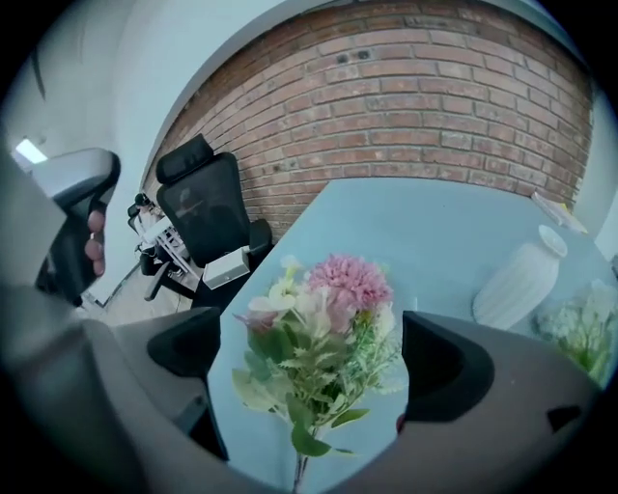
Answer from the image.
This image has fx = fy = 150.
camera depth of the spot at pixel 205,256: 0.796 m
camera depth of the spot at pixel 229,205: 0.715 m
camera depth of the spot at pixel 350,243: 0.278 m
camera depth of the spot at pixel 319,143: 0.510 m
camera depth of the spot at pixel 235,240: 0.796 m
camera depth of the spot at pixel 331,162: 0.542 m
